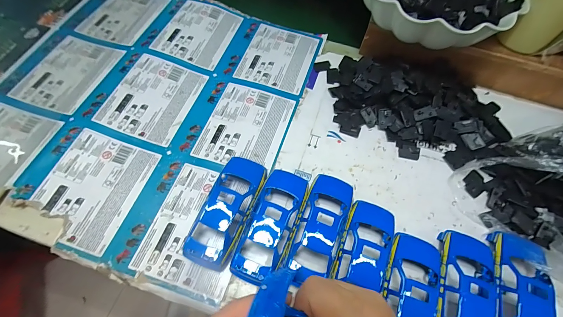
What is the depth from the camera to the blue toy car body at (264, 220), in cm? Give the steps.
Edges: (293, 174), (248, 282)
Physical span across the line of sight ≈ 13.1 cm
Apparent span = √((293 - 248)² + (282 - 174)²) = 117 px
Focal length ≈ 270 px
Depth = focal length × physical span / apparent span = 270 × 13.1 / 117 = 30.2 cm
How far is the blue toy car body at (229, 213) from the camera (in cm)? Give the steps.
Edges: (249, 160), (200, 265)
Physical span across the line of sight ≈ 13.2 cm
Apparent span = √((249 - 200)² + (265 - 160)²) = 116 px
Depth = focal length × physical span / apparent span = 270 × 13.2 / 116 = 30.7 cm
